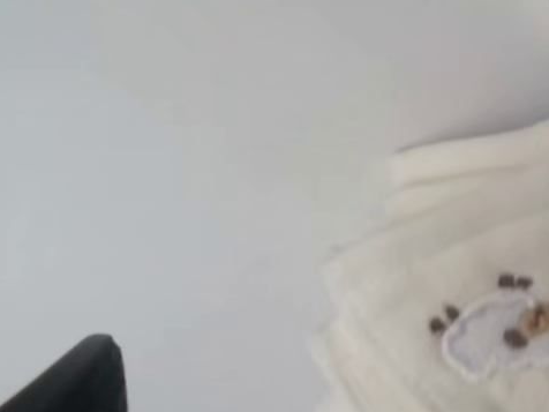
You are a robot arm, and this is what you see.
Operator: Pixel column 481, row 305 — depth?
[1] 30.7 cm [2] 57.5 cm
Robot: [1] 30.7 cm
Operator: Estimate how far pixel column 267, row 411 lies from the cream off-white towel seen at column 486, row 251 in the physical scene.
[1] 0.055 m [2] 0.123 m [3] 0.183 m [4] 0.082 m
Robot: [2] 0.123 m
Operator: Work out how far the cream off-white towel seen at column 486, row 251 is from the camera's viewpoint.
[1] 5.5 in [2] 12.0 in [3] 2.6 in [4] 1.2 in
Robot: [2] 12.0 in
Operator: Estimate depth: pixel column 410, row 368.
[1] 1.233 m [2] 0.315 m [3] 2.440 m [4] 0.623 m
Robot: [2] 0.315 m
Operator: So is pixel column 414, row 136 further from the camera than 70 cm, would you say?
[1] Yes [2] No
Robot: [2] No
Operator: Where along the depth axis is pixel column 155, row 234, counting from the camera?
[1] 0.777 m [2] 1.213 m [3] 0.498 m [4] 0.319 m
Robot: [4] 0.319 m
